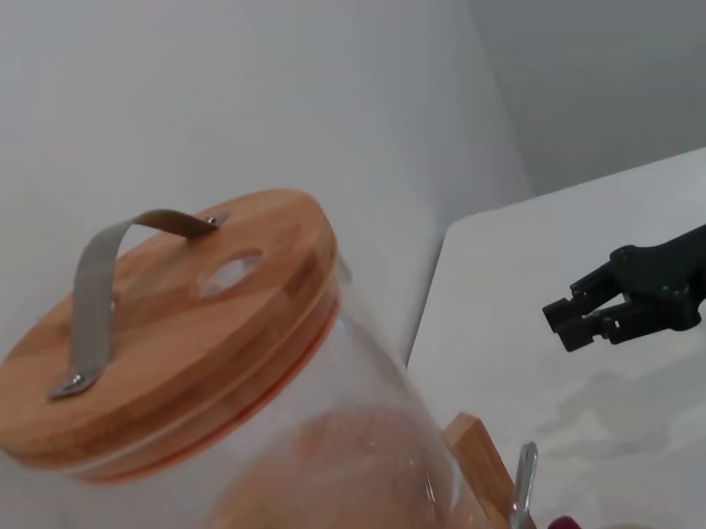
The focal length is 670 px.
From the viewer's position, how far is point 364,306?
668 mm

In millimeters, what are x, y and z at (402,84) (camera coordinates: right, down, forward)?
(71, -229, 839)

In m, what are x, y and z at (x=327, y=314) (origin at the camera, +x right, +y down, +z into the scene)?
(-0.007, 0.018, 0.253)

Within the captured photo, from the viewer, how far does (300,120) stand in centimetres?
61.7

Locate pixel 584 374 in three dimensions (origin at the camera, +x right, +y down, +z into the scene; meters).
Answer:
(0.206, 0.092, 0.585)

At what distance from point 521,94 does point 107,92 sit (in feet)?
2.834

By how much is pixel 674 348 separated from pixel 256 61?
16.66 inches

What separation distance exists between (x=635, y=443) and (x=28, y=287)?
0.429m

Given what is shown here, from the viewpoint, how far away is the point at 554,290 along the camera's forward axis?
69.7 cm

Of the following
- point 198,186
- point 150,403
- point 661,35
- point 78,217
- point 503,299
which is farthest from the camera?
point 661,35

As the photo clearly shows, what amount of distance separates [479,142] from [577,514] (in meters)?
0.707

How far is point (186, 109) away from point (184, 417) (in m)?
0.311

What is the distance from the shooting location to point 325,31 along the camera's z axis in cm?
68.6

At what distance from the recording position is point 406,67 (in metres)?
0.858

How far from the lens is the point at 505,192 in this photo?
45.72 inches

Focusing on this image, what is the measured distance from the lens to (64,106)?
37.6 cm

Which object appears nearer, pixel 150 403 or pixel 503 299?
pixel 150 403

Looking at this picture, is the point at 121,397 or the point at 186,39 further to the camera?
the point at 186,39

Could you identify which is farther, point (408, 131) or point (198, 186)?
point (408, 131)

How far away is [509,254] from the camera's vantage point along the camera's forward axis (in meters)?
0.789

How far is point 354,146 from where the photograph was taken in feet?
2.317

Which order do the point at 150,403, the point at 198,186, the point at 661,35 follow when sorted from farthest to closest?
the point at 661,35, the point at 198,186, the point at 150,403

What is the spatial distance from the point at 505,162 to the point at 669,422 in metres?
0.747
